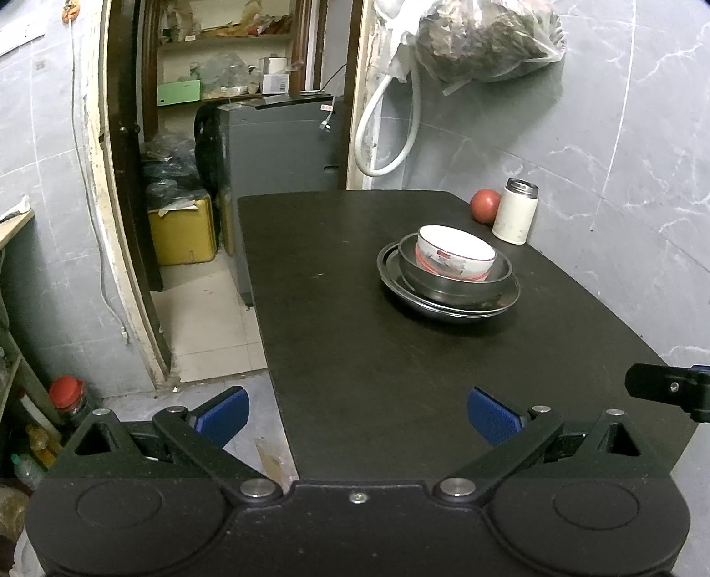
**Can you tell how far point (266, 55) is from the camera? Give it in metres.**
1.699 metres.

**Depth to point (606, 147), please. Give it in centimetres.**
Somewhere near 38.0 centimetres.

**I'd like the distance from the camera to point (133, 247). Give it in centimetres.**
Its depth is about 90.3 centimetres.

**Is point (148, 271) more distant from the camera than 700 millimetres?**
yes

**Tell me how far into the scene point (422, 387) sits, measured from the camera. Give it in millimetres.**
Estimated at 278 millimetres.

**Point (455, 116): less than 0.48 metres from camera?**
no

